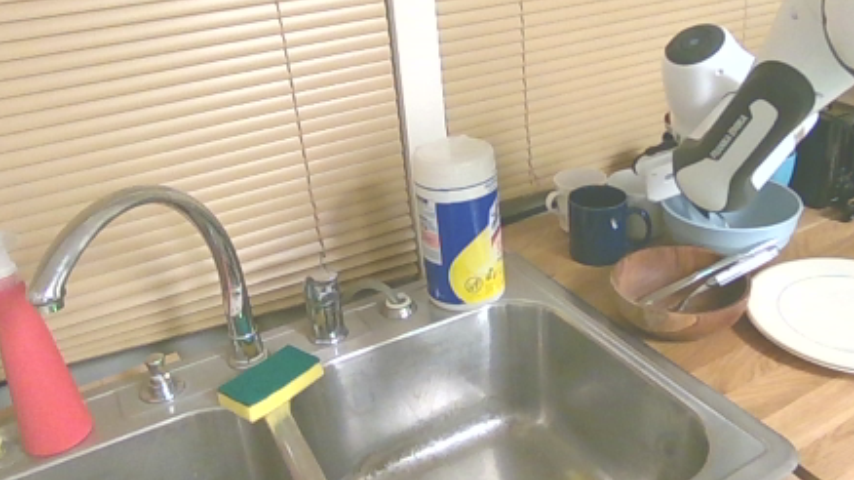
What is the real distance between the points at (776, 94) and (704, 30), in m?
0.220
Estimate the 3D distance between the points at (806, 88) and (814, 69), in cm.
1.7
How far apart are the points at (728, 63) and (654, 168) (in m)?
0.200
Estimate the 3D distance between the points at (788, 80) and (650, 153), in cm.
34.5
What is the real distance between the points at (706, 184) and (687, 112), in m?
0.123
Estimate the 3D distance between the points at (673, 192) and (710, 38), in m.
0.255
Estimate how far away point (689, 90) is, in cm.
86.6
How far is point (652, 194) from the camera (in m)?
1.036
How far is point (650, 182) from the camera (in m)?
1.015
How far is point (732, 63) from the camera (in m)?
0.833
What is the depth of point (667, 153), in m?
0.996
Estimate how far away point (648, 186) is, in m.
1.022
